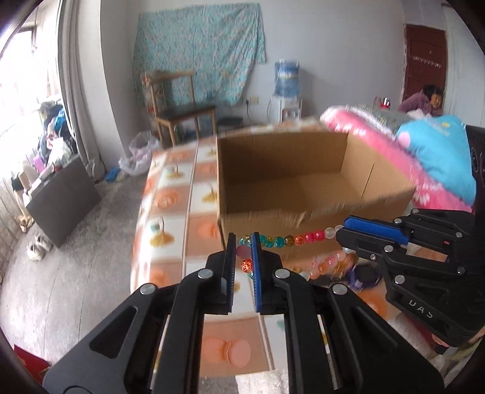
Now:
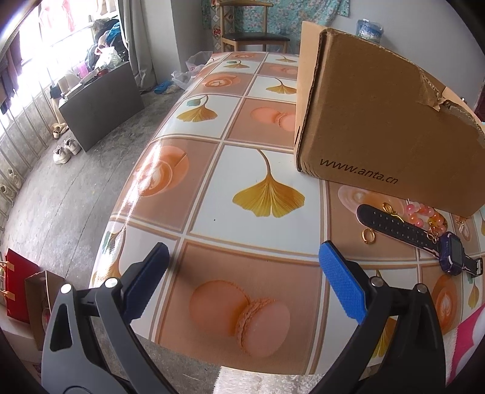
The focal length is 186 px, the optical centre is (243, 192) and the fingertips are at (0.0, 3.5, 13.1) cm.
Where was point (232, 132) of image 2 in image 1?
[188, 250]
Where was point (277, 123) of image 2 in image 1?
[214, 235]
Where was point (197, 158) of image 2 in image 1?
[173, 275]
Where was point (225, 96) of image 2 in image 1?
[175, 217]
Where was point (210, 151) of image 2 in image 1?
[178, 268]
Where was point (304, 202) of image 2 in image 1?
[240, 287]
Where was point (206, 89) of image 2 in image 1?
[159, 211]
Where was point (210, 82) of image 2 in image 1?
[160, 202]
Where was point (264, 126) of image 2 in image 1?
[206, 241]
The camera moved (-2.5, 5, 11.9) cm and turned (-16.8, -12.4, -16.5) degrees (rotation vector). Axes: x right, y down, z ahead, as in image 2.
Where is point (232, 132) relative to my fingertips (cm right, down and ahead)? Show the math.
In image 1: (188, 250)
Lens distortion: too large to triangulate
Depth by eye: about 18.3 cm
Right of the camera: about -1.1 cm
Down from the camera: about -6.1 cm
Offset = (right, down, depth) - fingertips = (-1.1, -6.1, 18.3) - (0.0, 3.5, 13.1) = (-1.1, -9.6, 5.2) cm
Would the fingertips close on that exact spot? no
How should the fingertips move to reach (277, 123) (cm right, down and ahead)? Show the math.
In image 1: (214, 235)
Lens distortion: too large to triangulate
Depth by eye: about 19.6 cm
Right of the camera: about 3.7 cm
Down from the camera: about -7.8 cm
Offset = (right, down, depth) - fingertips = (3.7, -7.8, 19.6) - (0.0, 3.5, 13.1) = (3.7, -11.3, 6.5) cm
Would the fingertips close on that exact spot? no
